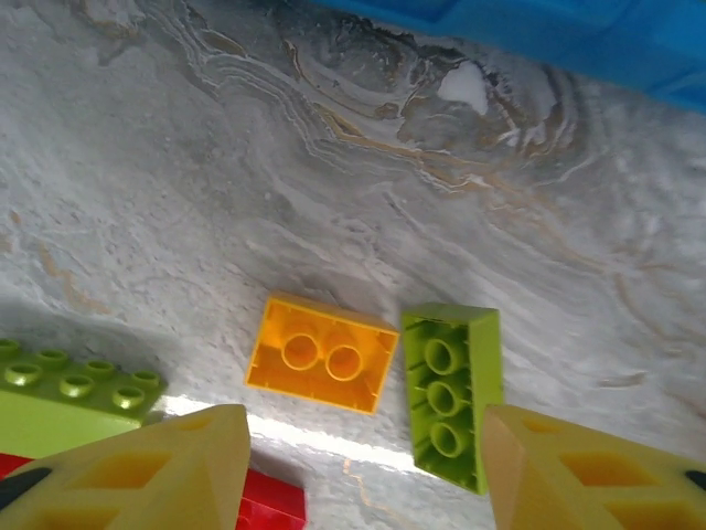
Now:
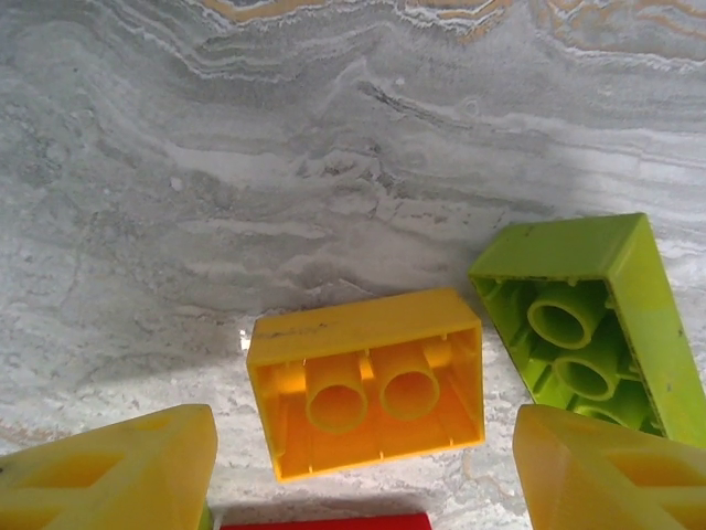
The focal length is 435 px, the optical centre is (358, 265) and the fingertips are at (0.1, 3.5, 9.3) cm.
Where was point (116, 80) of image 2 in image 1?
[268, 134]
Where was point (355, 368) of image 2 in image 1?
[322, 332]
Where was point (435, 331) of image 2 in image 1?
[373, 328]
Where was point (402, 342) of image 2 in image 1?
[354, 325]
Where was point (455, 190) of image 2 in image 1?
[409, 269]
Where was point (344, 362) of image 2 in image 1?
[316, 327]
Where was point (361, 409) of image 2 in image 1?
[313, 359]
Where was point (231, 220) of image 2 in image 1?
[285, 228]
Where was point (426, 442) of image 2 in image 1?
[340, 399]
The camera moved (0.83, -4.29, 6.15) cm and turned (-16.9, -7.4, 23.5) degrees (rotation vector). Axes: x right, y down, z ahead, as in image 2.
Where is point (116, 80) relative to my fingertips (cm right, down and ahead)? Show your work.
Same point in image 1: (268, 134)
Lens distortion: small
With the camera's turn undone = (268, 134) rotated by (16.9, 7.4, -23.5) degrees = (240, 29)
Disparity in x = 240 - 116 = 124 px
Pixels from centre = 240 - 358 = -118 px
Depth = (focal length × move right - pixels from centre × move ahead) / disparity = (435 × 0.83 - (-118) × 6.15) / 124 = (361.05 - (-725.7)) / 124 = 1086.75 / 124 = 8.8 cm
Right of the camera = (x - centre x) × depth / focal length = (116 - 358) × 8.8 / 435 = -4.9 cm
Down from the camera = (y - centre y) × depth / focal length = (80 - 265) × 8.8 / 435 = -3.7 cm
From the fingertips = (right, down, depth) - fingertips = (-4.9, -3.7, 8.8) - (0.1, 3.5, 9.3) = (-5.0, -7.2, -0.5) cm
If I closed now, would that point be between the fingertips? no
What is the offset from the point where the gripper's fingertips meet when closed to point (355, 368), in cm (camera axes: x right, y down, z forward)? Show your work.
Same point in image 1: (322, 332)
Lens distortion: small
With the camera's turn undone = (322, 332) rotated by (16.9, 7.4, -23.5) degrees = (381, 203)
Disparity in y = 203 - 368 = -165 px
Pixels from centre = 203 - 265 = -62 px
Depth = (focal length × move down - pixels from centre × move ahead) / disparity = (435 × (-4.29) - (-62) × 6.15) / (-165) = (-1866.15 - (-381.3)) / (-165) = -1484.85 / (-165) = 9.0 cm
Right of the camera = (x - centre x) × depth / focal length = (355 - 358) × 9.0 / 435 = -0.1 cm
Down from the camera = (y - centre y) × depth / focal length = (368 - 265) × 9.0 / 435 = 2.1 cm
From the fingertips = (right, down, depth) - fingertips = (-0.1, 2.1, 9.0) - (0.1, 3.5, 9.3) = (-0.2, -1.4, -0.3) cm
If I closed now, would that point be between the fingertips? maybe
